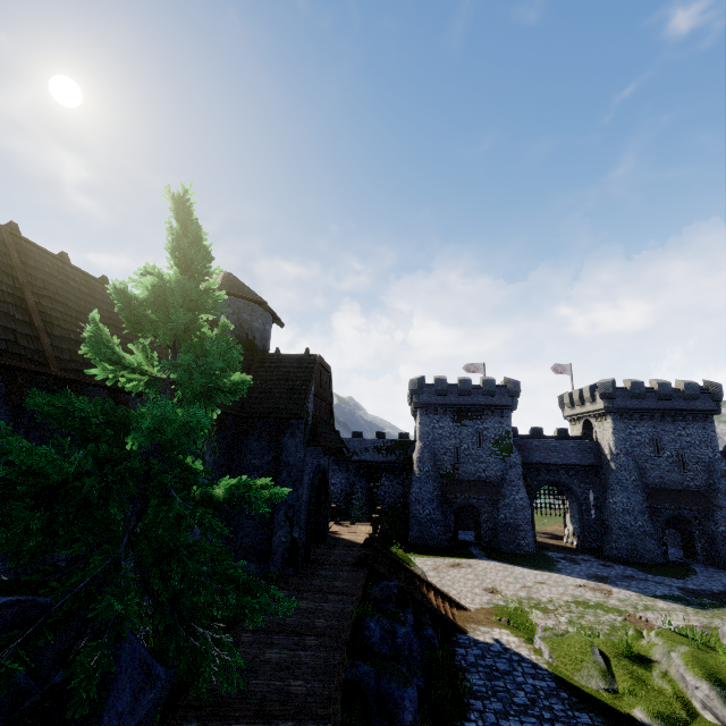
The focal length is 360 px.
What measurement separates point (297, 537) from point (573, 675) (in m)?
10.0

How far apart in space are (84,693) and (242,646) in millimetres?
6676

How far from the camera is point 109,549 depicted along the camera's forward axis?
5.38 meters

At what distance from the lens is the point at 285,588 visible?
40.3 feet

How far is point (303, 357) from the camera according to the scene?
17.3 m

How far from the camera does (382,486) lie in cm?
4156

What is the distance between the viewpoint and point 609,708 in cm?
1010

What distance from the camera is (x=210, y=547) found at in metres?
7.46

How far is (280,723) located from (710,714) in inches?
460

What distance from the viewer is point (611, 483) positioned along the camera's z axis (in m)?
37.0

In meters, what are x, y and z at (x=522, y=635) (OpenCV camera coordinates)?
(6.16, 10.54, 14.02)

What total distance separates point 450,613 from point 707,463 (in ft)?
119

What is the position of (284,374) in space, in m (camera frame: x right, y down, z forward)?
(-3.60, 0.54, 16.56)

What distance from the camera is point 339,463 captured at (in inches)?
1663

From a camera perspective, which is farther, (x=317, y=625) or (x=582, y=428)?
(x=582, y=428)

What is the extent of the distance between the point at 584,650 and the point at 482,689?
13.6 feet

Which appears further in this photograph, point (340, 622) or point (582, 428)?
point (582, 428)

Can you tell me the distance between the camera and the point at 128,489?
18.6 feet

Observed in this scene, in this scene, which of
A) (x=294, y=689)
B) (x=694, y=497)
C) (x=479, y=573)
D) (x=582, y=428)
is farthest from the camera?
(x=582, y=428)

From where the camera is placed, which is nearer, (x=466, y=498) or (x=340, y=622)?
(x=340, y=622)

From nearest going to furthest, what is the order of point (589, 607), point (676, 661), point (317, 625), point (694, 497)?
point (317, 625) < point (676, 661) < point (589, 607) < point (694, 497)

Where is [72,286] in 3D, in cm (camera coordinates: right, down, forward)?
(-713, -188, 889)

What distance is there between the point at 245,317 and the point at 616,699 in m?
19.3
